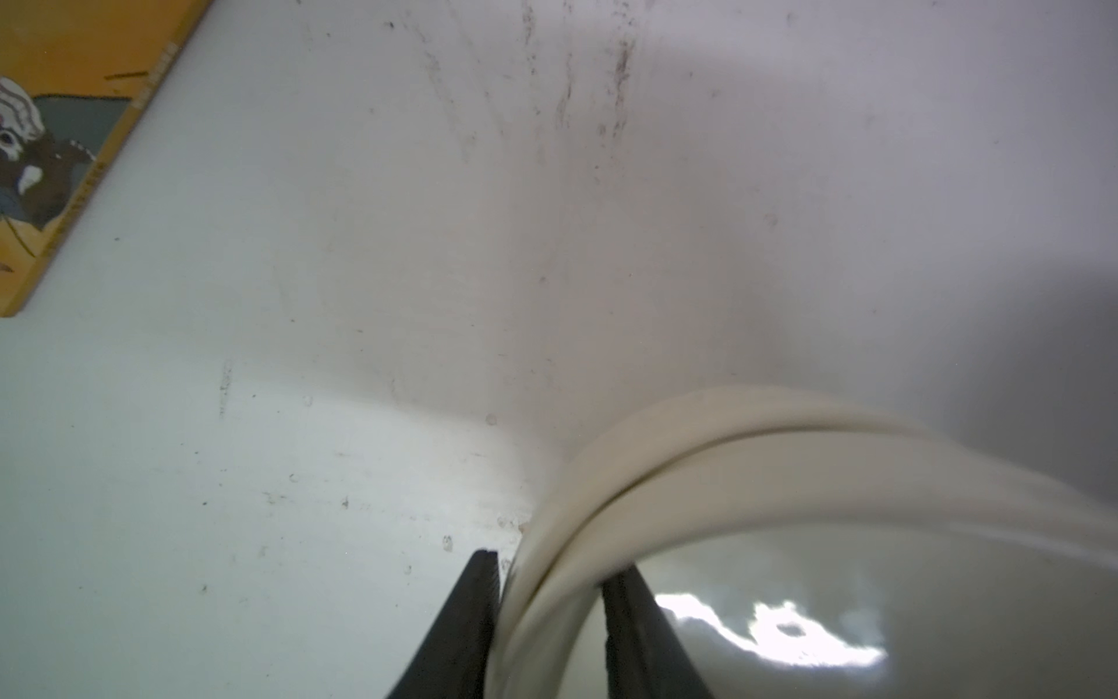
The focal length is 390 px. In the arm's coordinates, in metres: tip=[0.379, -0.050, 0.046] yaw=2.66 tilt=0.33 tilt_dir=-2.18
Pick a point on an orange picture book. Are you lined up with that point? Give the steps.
Orange picture book: pixel (87, 54)
Going straight down, the gripper lands at: (547, 487)
Offset right in the picture ~ -0.128 m
Offset up in the picture ~ 0.124 m
Picture right, in the arm's axes = (cos(yaw), sin(yaw)) = (cos(2.66), sin(2.66)) = (-0.886, 0.463)
Picture up, in the arm's axes = (-sin(yaw), cos(yaw)) = (-0.463, -0.886)
Move = offset right * picture right + offset up * picture up = -0.128 * (-0.886, 0.463) + 0.124 * (-0.463, -0.886) = (0.056, -0.169) m
New position = tip + move = (0.379, -0.050) + (0.056, -0.169) = (0.435, -0.219) m
Distance to move = sqrt(0.056**2 + (-0.169)**2) = 0.178 m
Lined up (within 0.02 m)? 0.178 >= 0.02, so no
